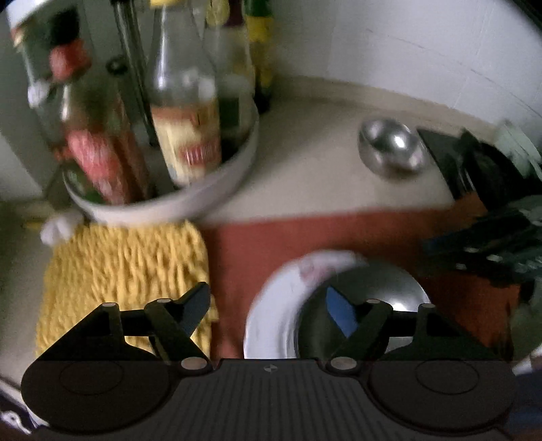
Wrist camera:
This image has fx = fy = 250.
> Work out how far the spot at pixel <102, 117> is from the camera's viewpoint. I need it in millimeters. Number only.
145
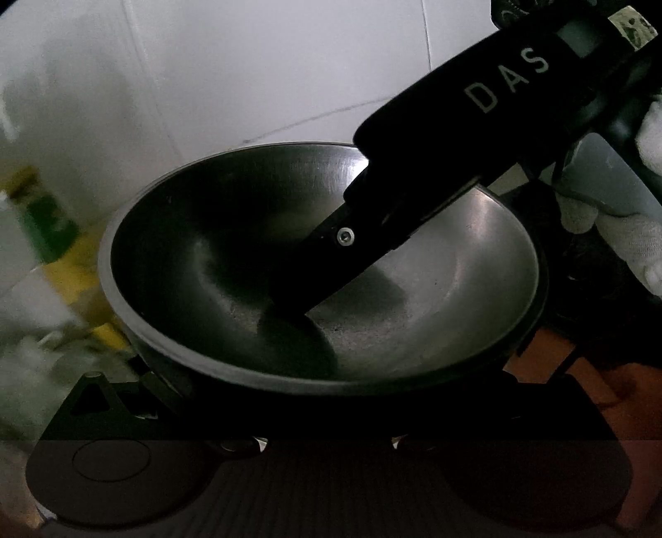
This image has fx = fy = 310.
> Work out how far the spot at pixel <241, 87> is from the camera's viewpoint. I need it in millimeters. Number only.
249
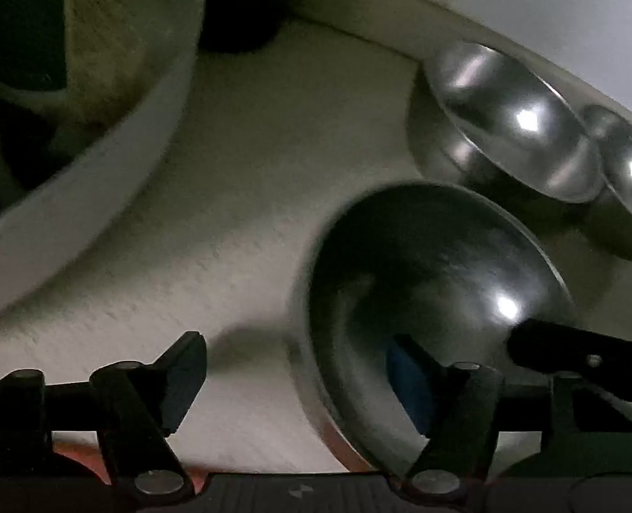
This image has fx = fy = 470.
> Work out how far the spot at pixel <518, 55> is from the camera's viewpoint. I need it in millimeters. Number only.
290
